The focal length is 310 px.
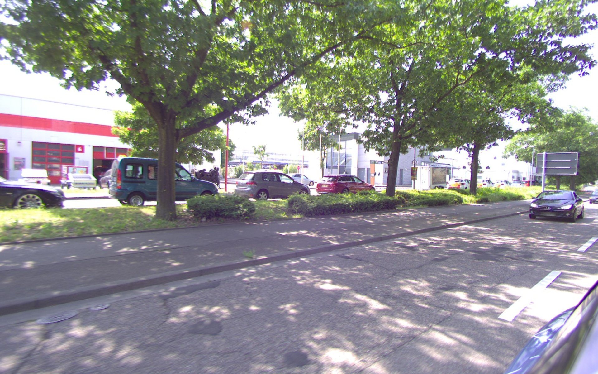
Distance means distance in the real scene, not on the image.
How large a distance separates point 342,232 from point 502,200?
21.6 meters

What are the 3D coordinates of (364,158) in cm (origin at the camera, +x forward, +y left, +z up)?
(4753, -1066, 367)

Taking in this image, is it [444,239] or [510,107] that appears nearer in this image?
[444,239]

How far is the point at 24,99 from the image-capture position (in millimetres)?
25896

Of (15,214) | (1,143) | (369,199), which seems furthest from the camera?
(1,143)

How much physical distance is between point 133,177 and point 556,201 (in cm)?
1775

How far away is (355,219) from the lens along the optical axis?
1056cm

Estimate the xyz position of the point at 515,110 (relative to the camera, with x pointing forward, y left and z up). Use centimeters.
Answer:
(2441, -1738, 555)

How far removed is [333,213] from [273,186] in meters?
3.99

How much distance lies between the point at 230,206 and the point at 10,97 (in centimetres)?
2792

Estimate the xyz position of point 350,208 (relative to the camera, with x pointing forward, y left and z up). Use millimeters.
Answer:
(12178, -2173, -970)

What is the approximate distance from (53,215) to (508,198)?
95.9 feet

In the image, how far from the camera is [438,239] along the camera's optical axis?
8.47 metres

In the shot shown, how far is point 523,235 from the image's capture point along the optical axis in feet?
31.0

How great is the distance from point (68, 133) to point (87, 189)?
44.5 ft

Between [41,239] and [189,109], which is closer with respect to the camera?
[41,239]

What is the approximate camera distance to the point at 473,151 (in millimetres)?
24532

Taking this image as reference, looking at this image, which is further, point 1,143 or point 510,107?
point 1,143

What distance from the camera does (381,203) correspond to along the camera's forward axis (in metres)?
13.5

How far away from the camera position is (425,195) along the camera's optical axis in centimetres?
1793

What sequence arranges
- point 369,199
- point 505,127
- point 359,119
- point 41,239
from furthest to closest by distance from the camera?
point 505,127, point 359,119, point 369,199, point 41,239

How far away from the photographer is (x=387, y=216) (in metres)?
11.8

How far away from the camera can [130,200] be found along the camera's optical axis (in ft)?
35.2
